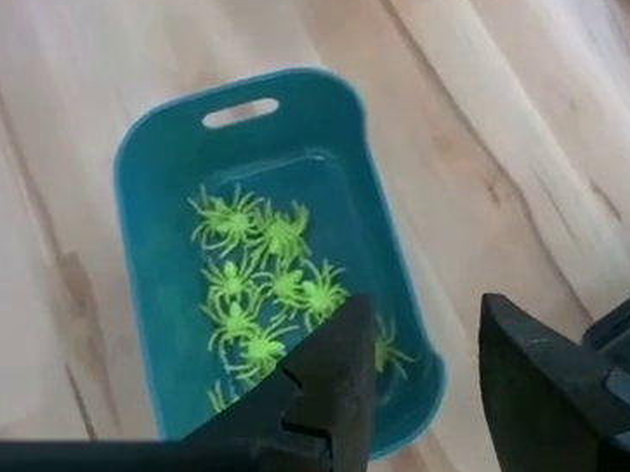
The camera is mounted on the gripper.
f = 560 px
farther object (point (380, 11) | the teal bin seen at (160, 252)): Point (380, 11)
